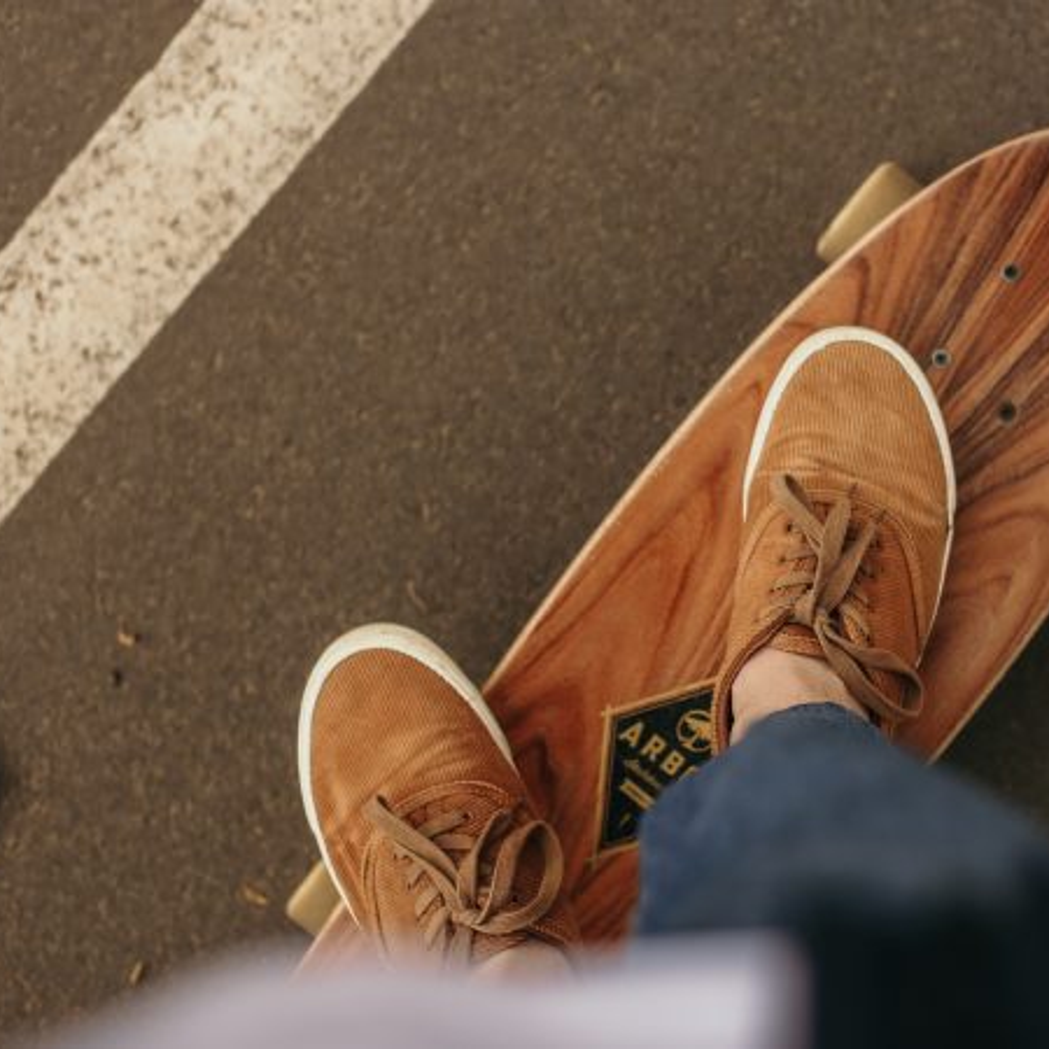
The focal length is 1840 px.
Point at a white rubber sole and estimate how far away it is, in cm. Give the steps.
Location: (910, 371)
Edges: (786, 360), (956, 486)
Apparent span = √((956 − 786)² + (486 − 360)²) = 212 px
Actual span ≈ 10.6 cm
Depth = focal length × actual span / apparent span = 1840 × 10.6 / 212 = 92.0 cm
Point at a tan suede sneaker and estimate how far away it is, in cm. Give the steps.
Location: (845, 521)
Edges: (854, 698), (859, 329)
Apparent span = √((859 − 854)² + (698 − 329)²) = 369 px
Actual span ≈ 18.2 cm
Depth = focal length × actual span / apparent span = 1840 × 18.2 / 369 = 90.8 cm
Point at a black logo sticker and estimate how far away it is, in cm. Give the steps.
Location: (649, 756)
Edges: (600, 852), (700, 681)
Apparent span = √((700 − 600)² + (852 − 681)²) = 198 px
Actual span ≈ 9.9 cm
Depth = focal length × actual span / apparent span = 1840 × 9.9 / 198 = 92.0 cm
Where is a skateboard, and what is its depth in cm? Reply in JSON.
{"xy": [1031, 460], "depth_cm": 91.4}
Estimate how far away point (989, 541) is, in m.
0.918
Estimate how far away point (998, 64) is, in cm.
95.4
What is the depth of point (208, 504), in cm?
97.5
